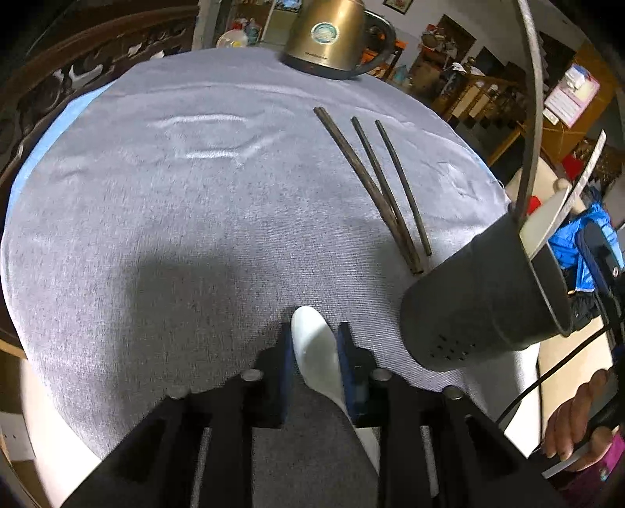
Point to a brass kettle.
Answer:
(332, 31)

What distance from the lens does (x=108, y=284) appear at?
0.104m

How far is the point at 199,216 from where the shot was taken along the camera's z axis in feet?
0.474

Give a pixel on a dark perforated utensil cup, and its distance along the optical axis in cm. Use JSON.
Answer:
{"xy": [484, 301], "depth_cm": 9.1}

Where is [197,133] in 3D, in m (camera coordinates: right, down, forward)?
(-0.109, -0.128, 0.183)

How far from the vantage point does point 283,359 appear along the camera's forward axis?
88 millimetres

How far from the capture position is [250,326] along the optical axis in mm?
124

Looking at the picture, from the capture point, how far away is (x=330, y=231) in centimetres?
17.1

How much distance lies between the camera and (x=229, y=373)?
0.356 ft

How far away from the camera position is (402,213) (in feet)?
0.687

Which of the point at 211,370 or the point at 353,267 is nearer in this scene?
the point at 211,370

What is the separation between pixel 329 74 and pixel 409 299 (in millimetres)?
465

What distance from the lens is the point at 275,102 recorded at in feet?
0.823

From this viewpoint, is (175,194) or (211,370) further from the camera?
(175,194)

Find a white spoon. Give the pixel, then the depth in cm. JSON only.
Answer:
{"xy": [316, 351], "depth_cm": 12.3}

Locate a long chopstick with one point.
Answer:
[533, 109]

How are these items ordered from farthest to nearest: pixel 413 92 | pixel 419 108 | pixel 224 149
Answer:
pixel 413 92
pixel 419 108
pixel 224 149

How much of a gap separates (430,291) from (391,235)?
71mm

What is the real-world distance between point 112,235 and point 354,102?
0.386 metres

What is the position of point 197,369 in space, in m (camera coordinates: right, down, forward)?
(-0.058, 0.051, 0.104)

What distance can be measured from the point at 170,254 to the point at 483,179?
1.734ft
